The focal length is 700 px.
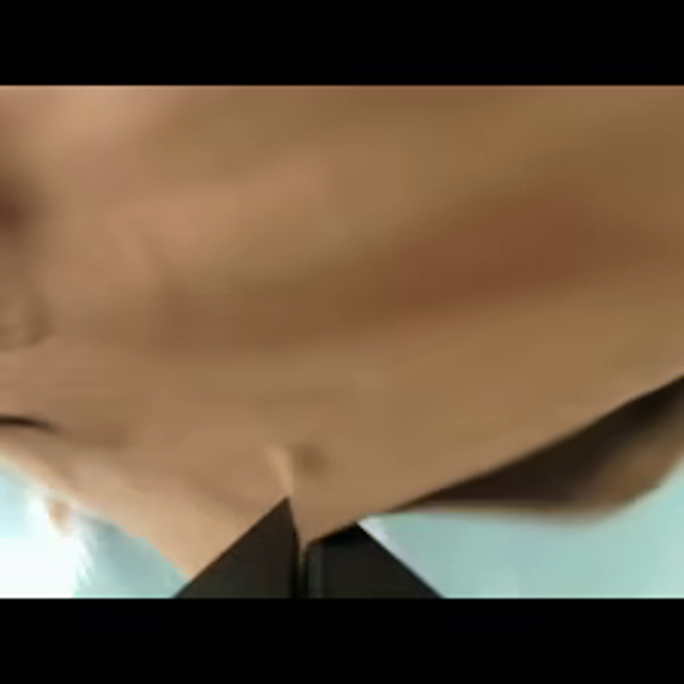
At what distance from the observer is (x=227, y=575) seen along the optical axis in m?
0.14

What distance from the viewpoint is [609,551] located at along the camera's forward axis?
1.028 ft

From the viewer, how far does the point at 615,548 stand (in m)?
0.31

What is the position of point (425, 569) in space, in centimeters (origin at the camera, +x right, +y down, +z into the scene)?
(7.0, 10.2, 37.8)

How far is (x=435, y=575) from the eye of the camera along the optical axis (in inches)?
14.77

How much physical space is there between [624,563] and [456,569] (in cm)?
8.5

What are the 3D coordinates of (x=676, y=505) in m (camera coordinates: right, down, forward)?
(0.158, 0.052, 0.293)

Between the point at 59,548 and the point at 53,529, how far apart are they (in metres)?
0.02

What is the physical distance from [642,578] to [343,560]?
0.699 feet

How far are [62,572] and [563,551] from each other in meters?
0.48

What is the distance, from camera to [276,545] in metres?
0.16

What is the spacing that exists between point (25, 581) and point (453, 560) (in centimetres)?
49.3

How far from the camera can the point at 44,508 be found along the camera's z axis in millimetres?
666

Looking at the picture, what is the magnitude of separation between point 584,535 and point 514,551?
0.04 m

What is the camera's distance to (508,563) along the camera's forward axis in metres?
0.35

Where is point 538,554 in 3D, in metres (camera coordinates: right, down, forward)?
(0.116, 0.084, 0.336)

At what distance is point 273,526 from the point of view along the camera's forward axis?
0.555 ft

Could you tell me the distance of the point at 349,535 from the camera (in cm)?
16.3
